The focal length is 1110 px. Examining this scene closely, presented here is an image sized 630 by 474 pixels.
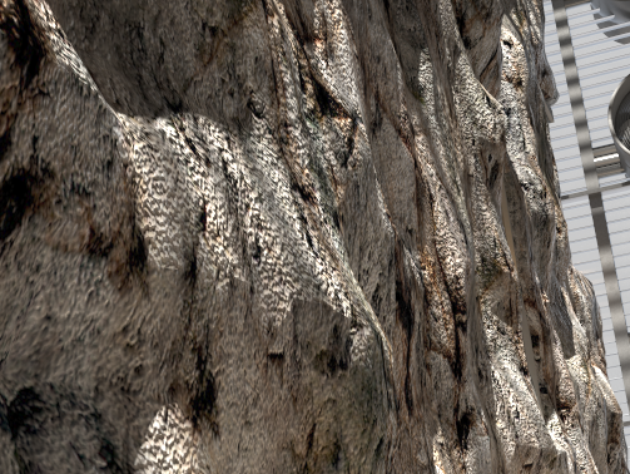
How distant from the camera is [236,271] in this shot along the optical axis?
316 cm

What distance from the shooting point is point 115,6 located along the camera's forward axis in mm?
3286

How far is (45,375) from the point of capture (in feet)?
8.42

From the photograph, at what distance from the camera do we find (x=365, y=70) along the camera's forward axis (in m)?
5.52

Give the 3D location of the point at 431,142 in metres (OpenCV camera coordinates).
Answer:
(0.71, -0.57, 6.71)

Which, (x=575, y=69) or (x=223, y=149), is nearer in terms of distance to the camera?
(x=223, y=149)

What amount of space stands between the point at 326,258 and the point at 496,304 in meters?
3.89

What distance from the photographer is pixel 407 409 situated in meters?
5.05

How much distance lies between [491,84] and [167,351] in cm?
729

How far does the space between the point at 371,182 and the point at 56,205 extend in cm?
257

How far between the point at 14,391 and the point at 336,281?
150 centimetres

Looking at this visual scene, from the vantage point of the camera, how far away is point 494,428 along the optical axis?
21.8 feet

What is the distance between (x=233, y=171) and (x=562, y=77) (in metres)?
15.4

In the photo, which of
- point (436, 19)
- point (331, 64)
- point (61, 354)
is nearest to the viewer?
point (61, 354)

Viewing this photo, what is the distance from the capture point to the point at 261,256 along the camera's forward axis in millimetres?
3404

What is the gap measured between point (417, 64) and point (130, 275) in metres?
4.45

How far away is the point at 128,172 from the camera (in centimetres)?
281

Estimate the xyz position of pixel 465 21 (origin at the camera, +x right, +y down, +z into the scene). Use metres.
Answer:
(1.21, -1.72, 8.88)

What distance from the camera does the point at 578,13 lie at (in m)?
18.3

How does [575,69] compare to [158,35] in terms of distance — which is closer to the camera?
[158,35]

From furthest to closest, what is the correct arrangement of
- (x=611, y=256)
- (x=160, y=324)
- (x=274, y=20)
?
(x=611, y=256) → (x=274, y=20) → (x=160, y=324)

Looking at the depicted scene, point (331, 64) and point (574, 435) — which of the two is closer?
point (331, 64)

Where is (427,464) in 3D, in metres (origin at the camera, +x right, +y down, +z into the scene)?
(0.52, 1.06, 5.12)
